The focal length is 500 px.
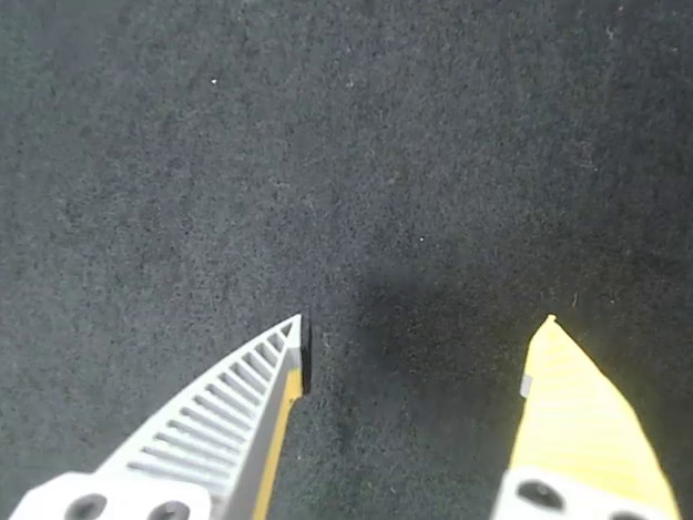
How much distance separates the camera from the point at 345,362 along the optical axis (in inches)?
5.82

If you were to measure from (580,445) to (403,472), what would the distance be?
7.8 cm

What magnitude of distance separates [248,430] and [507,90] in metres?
0.11

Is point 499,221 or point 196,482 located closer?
point 196,482

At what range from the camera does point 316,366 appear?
148mm

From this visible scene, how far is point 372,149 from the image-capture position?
0.474ft

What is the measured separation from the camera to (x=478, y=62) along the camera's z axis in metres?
0.14

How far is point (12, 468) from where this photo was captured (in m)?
0.15

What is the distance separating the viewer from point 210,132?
0.480 feet

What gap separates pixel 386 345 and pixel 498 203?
0.169ft

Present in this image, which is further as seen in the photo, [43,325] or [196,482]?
[43,325]

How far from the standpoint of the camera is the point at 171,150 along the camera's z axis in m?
0.15

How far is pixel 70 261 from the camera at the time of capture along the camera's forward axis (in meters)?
0.15

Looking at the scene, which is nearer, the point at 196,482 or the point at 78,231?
the point at 196,482

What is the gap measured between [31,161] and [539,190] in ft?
0.49

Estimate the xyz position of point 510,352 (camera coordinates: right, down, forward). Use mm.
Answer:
(47, 26, 146)

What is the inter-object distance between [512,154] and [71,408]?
150 mm

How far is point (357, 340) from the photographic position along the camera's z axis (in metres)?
0.15

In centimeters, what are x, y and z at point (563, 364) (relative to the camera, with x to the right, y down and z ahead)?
(4.3, 2.1, 10.3)

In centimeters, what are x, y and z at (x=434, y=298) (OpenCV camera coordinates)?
(2.5, 1.1, 14.6)

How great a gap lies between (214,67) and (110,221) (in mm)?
55
